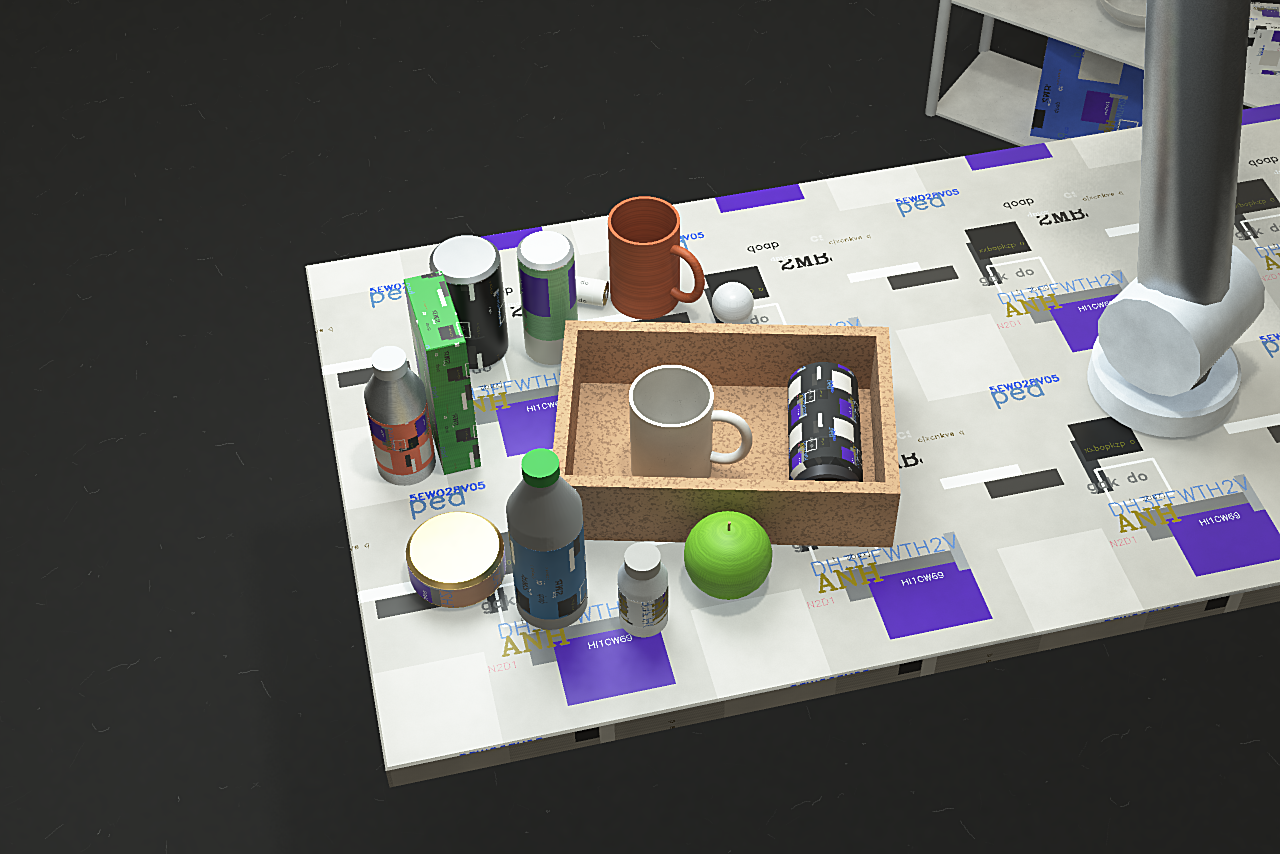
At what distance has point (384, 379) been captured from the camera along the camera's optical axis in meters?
1.543

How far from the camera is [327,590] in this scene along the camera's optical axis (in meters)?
2.320

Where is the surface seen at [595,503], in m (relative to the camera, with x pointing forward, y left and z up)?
(1.547, 0.039, -0.066)

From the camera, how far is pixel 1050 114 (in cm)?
286.2

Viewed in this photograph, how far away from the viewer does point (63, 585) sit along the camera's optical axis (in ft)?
7.650

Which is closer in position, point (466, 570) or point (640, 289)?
point (466, 570)

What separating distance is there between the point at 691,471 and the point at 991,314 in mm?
381

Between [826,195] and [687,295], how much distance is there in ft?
0.782

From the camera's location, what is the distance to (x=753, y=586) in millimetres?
1509

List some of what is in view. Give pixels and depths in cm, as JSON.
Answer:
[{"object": "bottle", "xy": [399, 419], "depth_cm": 156.4}, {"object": "mug", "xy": [651, 264], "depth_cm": 171.4}]

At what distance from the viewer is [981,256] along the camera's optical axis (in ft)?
5.981

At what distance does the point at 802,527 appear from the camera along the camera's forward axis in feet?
5.119

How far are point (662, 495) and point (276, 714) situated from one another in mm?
861

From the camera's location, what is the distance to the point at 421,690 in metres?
1.484

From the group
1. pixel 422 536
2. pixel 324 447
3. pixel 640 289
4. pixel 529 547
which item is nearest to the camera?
pixel 529 547

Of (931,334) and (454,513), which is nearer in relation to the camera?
(454,513)

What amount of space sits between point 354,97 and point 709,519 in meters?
1.702

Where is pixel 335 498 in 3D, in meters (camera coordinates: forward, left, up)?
(2.423, 0.414, -0.097)
